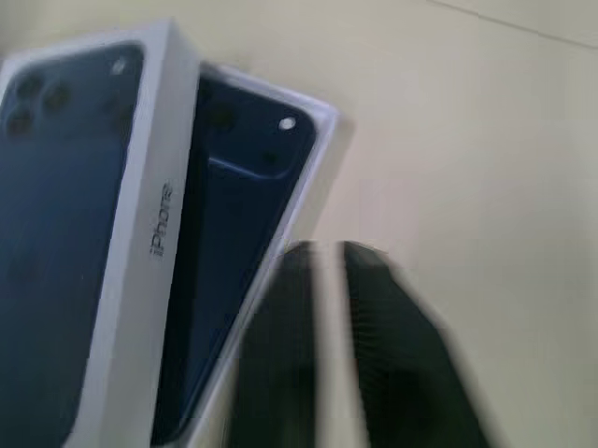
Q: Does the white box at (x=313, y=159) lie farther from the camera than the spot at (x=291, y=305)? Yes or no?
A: yes
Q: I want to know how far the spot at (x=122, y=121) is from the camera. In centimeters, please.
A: Roughly 14.0 cm.
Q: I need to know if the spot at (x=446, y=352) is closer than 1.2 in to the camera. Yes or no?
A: no
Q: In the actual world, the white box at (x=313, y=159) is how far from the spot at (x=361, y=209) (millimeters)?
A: About 33 mm.
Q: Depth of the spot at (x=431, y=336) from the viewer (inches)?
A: 2.6 in or so.
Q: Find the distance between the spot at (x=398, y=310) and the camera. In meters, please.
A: Its depth is about 0.070 m.
